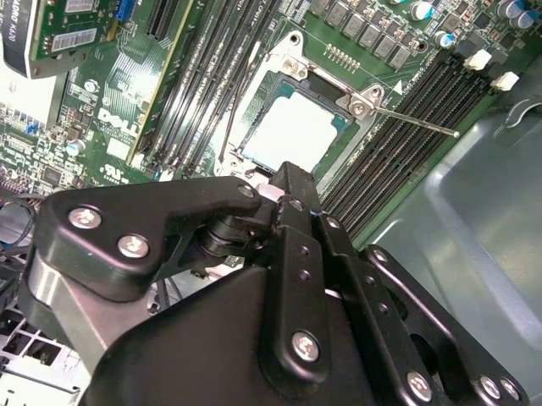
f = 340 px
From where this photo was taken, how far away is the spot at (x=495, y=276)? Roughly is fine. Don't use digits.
Fifteen centimetres

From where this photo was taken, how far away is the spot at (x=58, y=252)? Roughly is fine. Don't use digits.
Six centimetres

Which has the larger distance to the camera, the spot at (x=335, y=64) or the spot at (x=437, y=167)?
The spot at (x=437, y=167)

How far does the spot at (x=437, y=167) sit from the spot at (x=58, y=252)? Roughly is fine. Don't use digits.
Twenty-two centimetres

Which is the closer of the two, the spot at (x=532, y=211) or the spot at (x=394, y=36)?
The spot at (x=532, y=211)

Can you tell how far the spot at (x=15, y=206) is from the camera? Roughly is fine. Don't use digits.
Twenty-six centimetres

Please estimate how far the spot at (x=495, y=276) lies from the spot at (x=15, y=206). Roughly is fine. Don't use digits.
Thirty-two centimetres

